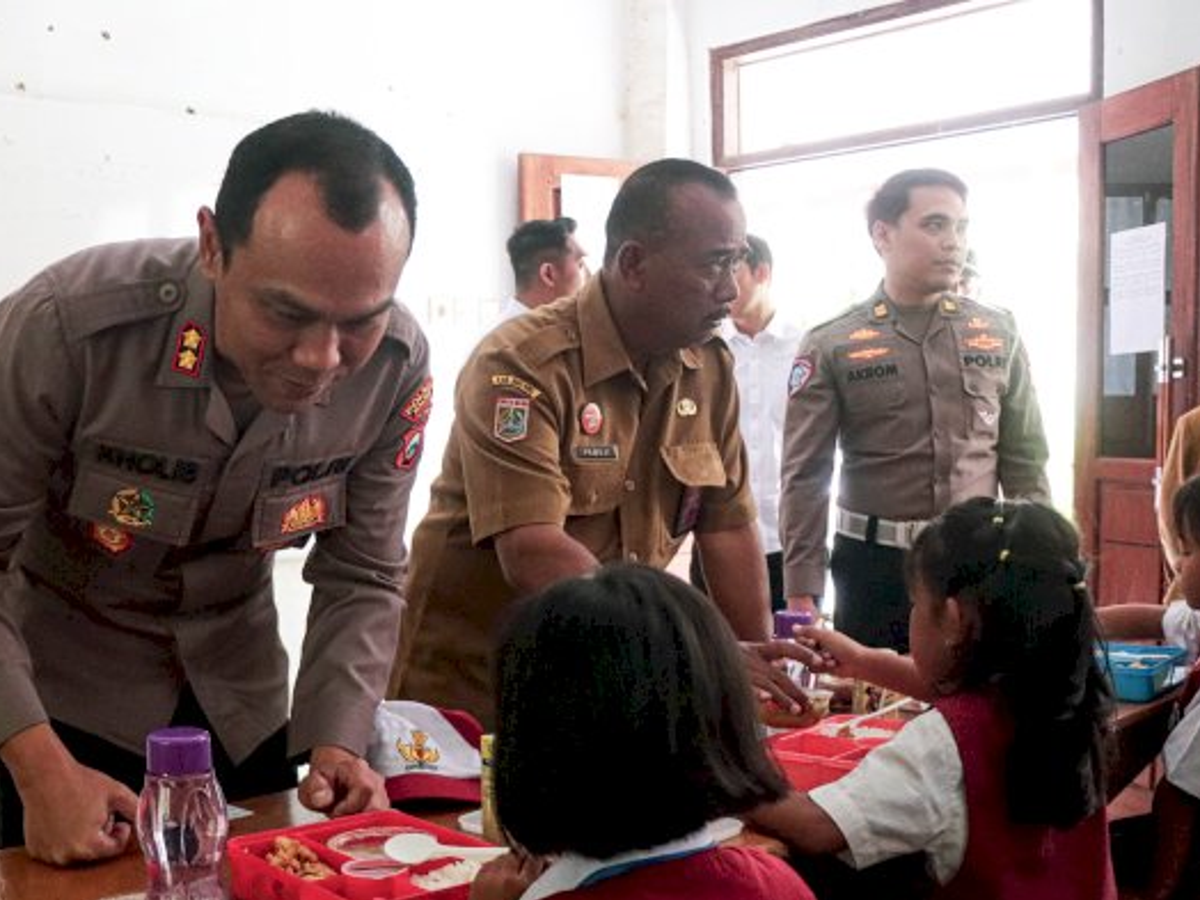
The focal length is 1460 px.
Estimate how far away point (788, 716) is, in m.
2.164
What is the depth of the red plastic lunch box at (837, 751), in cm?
191.9
